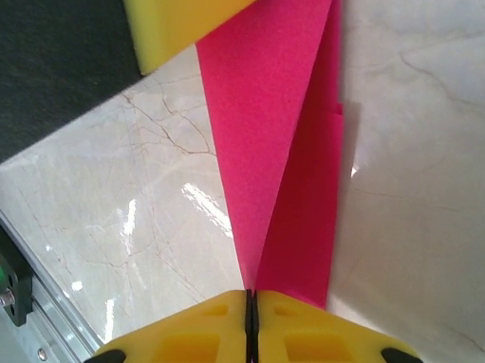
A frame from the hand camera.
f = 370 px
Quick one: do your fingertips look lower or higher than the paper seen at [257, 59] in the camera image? lower
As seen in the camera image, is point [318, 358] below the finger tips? yes
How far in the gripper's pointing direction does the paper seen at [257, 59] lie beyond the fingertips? approx. 26 millimeters
